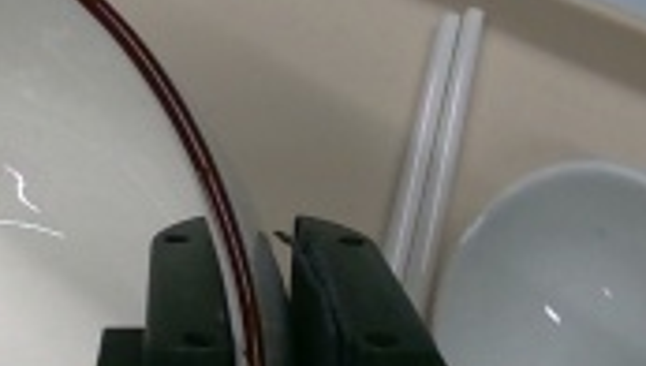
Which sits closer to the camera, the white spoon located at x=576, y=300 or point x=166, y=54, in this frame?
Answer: the white spoon located at x=576, y=300
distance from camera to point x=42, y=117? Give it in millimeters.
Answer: 141 mm
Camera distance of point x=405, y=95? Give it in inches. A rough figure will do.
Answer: 7 in
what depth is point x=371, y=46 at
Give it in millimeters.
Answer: 175 mm
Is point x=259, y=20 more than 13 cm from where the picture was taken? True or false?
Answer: true
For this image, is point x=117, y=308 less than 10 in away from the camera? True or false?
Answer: true
